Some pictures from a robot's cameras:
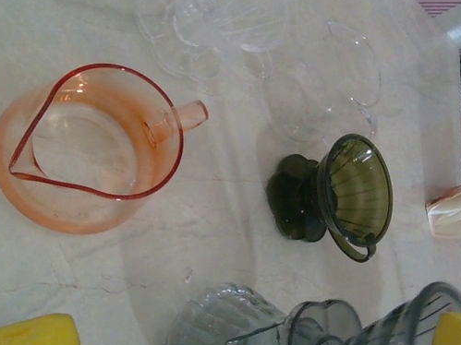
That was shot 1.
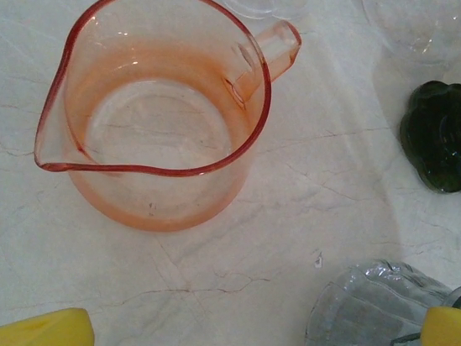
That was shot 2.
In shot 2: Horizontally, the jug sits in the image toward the left.
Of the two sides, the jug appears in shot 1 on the left.
